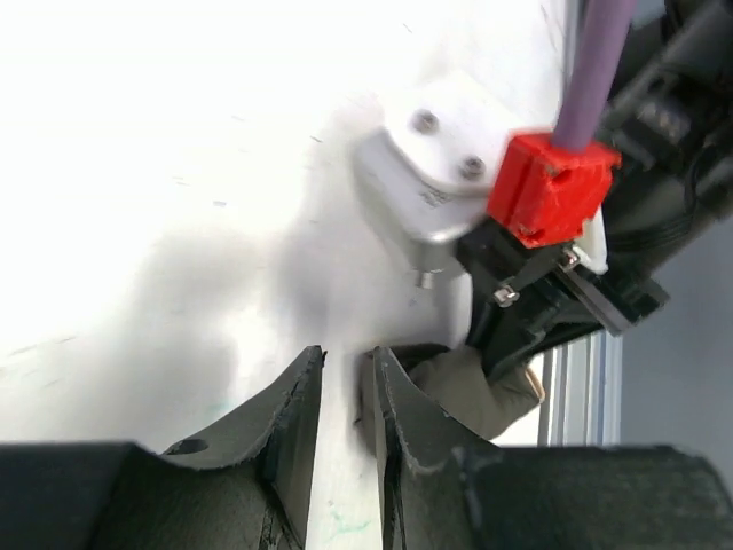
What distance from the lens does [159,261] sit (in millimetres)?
194

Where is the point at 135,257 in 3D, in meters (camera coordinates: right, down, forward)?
(-0.101, -0.009, 0.189)

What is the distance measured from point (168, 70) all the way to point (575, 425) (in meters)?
0.348

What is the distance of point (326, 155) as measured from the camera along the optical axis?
245mm

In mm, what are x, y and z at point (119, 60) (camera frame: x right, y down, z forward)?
(-112, -96, 195)

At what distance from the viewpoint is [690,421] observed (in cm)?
42.7

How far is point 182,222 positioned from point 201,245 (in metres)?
0.013

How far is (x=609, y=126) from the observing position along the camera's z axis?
176mm

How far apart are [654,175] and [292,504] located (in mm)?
170

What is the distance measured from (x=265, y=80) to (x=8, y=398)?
0.179 meters

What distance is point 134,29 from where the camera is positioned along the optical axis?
0.200 metres

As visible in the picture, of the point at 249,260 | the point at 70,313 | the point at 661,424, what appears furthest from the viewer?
the point at 661,424

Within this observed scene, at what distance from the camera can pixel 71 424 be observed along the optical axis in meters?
0.170

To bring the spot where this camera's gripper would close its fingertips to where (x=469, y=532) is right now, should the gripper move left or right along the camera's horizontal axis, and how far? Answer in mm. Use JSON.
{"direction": "right", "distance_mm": 17}

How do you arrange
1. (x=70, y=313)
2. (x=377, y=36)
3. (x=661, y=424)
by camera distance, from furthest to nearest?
(x=661, y=424)
(x=377, y=36)
(x=70, y=313)

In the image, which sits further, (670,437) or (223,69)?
(670,437)

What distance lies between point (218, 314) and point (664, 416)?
406 millimetres

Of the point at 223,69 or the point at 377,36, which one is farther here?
the point at 377,36

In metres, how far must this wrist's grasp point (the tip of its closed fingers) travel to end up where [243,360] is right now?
0.081

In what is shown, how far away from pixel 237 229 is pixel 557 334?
167 mm

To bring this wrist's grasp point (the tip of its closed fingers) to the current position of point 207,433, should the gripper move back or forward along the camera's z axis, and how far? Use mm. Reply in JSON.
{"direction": "back", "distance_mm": 69}

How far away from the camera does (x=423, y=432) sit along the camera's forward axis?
0.079 metres

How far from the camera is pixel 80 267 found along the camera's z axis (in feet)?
0.583

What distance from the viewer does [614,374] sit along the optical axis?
0.365 meters

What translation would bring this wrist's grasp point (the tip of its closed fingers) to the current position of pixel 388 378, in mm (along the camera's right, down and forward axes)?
(12, 1, -36)

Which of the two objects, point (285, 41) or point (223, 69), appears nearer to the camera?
point (223, 69)

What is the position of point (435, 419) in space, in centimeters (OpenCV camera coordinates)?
(1.2, 2.7, 8.6)
